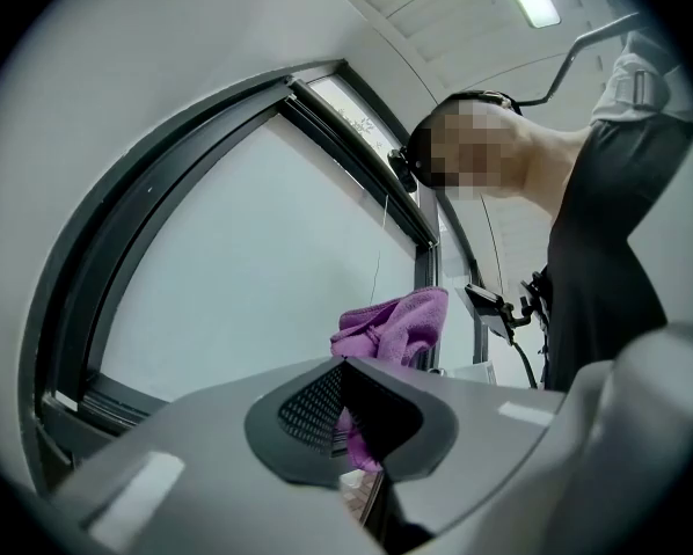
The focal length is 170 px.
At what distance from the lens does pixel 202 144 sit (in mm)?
184

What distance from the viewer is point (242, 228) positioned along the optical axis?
30.2cm

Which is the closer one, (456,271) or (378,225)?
(378,225)

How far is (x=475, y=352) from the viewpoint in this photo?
1.78 metres

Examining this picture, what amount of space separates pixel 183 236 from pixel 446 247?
1.82 m

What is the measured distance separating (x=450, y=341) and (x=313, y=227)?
124.3cm

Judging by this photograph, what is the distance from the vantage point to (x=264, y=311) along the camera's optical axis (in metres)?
0.31

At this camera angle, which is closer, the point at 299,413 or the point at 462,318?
the point at 299,413

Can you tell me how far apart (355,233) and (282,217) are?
0.771 feet

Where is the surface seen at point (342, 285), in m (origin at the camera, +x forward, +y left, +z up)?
(0.461, 0.011, -0.022)

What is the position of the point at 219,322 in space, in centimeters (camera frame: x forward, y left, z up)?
(25.3, 21.4, -7.8)

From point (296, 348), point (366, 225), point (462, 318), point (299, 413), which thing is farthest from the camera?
point (462, 318)

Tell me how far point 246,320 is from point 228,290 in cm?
6.2

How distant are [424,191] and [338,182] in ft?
2.58

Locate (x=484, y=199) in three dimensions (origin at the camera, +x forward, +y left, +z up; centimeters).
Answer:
(138.1, -136.8, 76.0)

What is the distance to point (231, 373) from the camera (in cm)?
24.9

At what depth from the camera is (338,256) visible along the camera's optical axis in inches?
18.41

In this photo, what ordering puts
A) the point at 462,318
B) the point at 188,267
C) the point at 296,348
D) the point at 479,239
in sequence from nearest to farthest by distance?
1. the point at 188,267
2. the point at 296,348
3. the point at 462,318
4. the point at 479,239

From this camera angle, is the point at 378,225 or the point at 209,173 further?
the point at 378,225

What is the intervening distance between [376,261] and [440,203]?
1380 millimetres

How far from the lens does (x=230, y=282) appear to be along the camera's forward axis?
0.904ft

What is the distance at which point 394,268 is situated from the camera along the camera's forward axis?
0.65m

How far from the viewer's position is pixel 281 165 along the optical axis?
1.231ft
